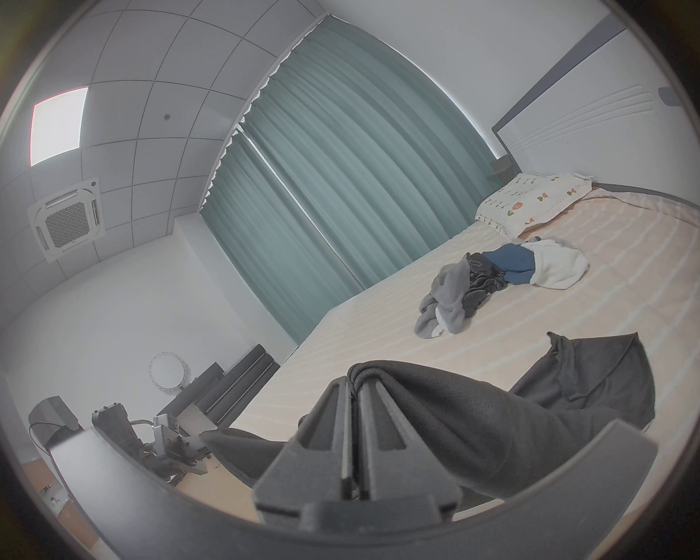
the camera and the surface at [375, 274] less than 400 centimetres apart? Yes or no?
yes
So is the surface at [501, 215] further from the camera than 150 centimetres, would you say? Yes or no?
no
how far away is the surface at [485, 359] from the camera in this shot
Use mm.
331 millimetres, roughly.
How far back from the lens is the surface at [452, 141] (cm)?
117.5 centimetres from the camera.
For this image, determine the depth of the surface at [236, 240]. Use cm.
Its depth is about 248.1 centimetres.
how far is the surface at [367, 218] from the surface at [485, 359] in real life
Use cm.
The distance is about 156.5 centimetres.
